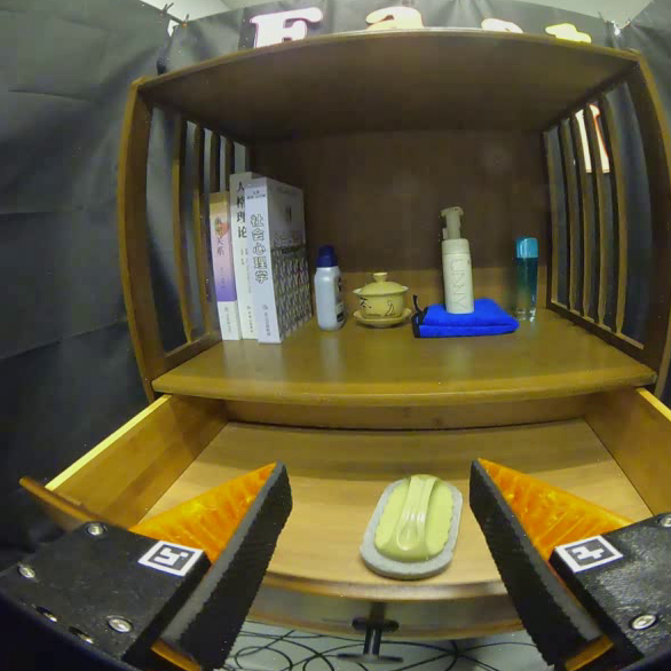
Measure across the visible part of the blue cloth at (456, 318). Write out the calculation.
True size ≈ 12.4 cm
Edge pixels: (422, 320), (511, 315)
Apparent size = √((511 - 422)² + (320 - 315)²) = 89 px
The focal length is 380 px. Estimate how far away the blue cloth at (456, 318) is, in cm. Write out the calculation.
Depth = focal length · true size / apparent size = 380 · 12.4 / 89 = 52.9 cm
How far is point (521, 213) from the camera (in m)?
0.604
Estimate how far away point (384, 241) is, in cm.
63.6
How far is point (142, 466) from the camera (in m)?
0.278
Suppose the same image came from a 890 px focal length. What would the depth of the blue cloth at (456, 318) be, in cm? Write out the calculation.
Depth = focal length · true size / apparent size = 890 · 12.4 / 89 = 124.0 cm
